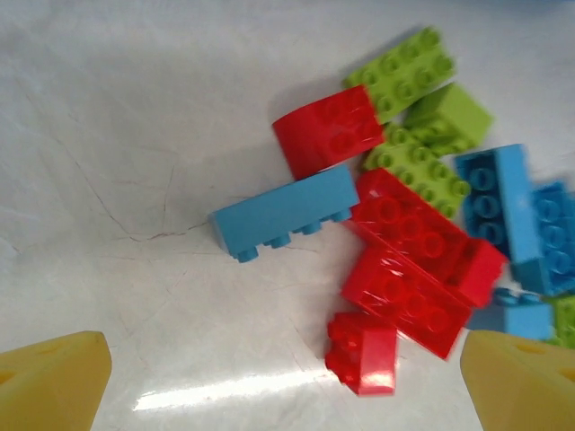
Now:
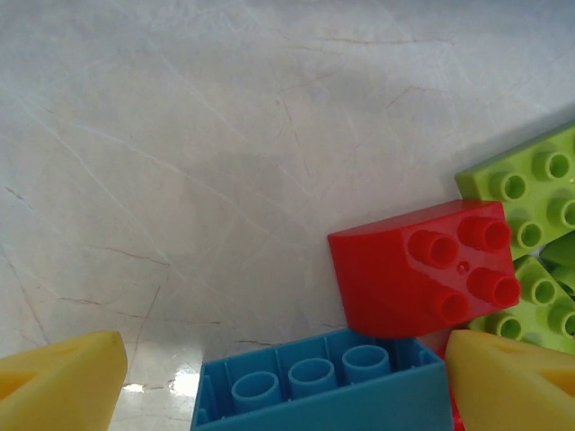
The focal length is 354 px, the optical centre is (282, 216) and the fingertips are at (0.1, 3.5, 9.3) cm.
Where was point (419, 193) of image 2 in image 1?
[321, 93]
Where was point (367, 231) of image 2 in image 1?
[293, 113]
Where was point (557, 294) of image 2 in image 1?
[409, 140]
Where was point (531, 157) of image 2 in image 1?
[378, 63]
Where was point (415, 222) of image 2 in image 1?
[318, 101]
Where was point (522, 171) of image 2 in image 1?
[375, 70]
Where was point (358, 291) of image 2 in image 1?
[294, 150]
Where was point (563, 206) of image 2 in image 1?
[401, 86]
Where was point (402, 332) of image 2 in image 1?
[322, 165]
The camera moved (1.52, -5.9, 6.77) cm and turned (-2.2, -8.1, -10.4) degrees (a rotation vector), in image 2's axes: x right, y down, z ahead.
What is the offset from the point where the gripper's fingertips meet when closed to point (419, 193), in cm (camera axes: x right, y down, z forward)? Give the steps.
In image 1: (321, 93)
Lens distortion: small
With the camera's turn undone = (321, 93) rotated by (2.2, 8.1, 10.4) degrees = (398, 88)
Shift in y = 88 - 193 = -105 px
Pixels from centre = 88 - 216 = -128 px
Depth = (focal length · move down - pixels from centre · move ahead) / shift = (354 · (-5.9) - (-128) · 6.77) / (-105) = (-2088.6 - (-866.56)) / (-105) = -1222.04 / (-105) = 11.6 cm
Right of the camera = (x - centre x) · depth / focal length = (419 - 282) · 11.6 / 354 = 4.5 cm
Down from the camera = (y - centre y) · depth / focal length = (193 - 216) · 11.6 / 354 = -0.8 cm
From the fingertips = (right, down, depth) - fingertips = (4.5, -0.8, 11.6) - (0.1, 3.5, 9.3) = (4.4, -4.3, 2.3) cm
Between the fingers? no
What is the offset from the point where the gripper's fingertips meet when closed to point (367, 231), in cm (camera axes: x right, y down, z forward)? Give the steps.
In image 1: (293, 113)
Lens distortion: small
With the camera's turn undone = (293, 113) rotated by (2.2, 8.1, 10.4) degrees = (364, 105)
Shift in y = 105 - 231 = -126 px
Pixels from centre = 105 - 216 = -111 px
Depth = (focal length · move down - pixels from centre · move ahead) / shift = (354 · (-5.9) - (-111) · 6.77) / (-126) = (-2088.6 - (-751.47)) / (-126) = -1337.13 / (-126) = 10.6 cm
Right of the camera = (x - centre x) · depth / focal length = (367 - 282) · 10.6 / 354 = 2.5 cm
Down from the camera = (y - centre y) · depth / focal length = (231 - 216) · 10.6 / 354 = 0.4 cm
From the fingertips = (right, down, depth) - fingertips = (2.5, 0.4, 10.6) - (0.1, 3.5, 9.3) = (2.4, -3.1, 1.3) cm
Between the fingers? no
